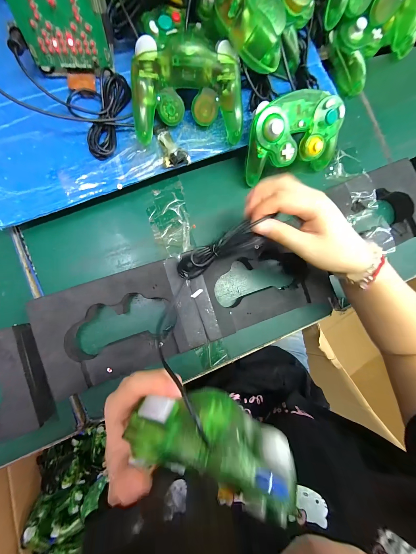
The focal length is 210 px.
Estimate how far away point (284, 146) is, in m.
0.26
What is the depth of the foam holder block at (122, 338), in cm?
28.1
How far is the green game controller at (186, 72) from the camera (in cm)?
25.1
